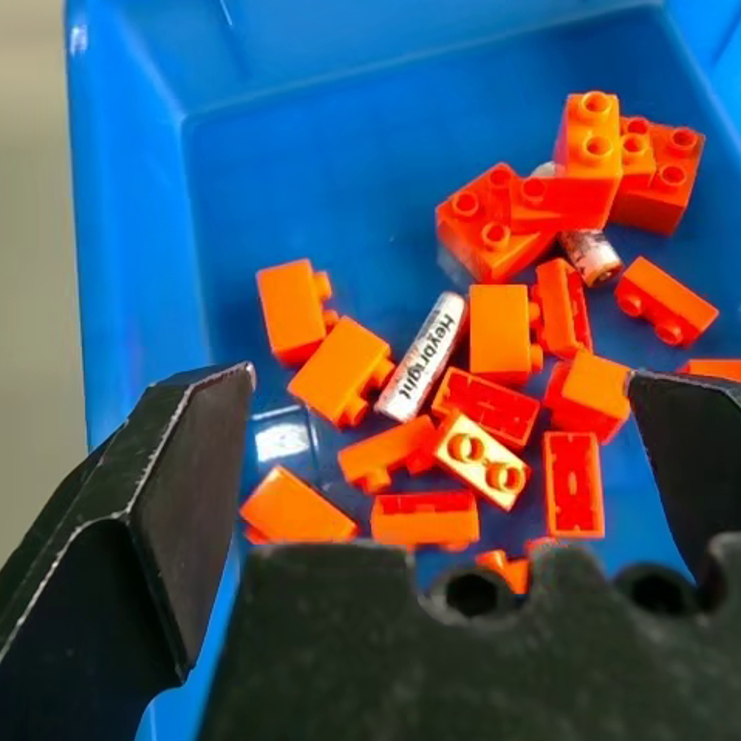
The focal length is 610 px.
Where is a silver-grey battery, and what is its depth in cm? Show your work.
Location: (426, 359)
Endpoints: (391, 417), (462, 297)
Size in the image = sqrt((462 - 391)^2 + (417 - 297)^2) = 139 px
Actual size: about 4.5 cm
Distance from the camera = focal length * actual size / size in the image = 610 * 4.5 / 139 = 19.7 cm
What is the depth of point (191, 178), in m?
0.235
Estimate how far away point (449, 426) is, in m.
0.174
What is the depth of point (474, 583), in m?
0.052
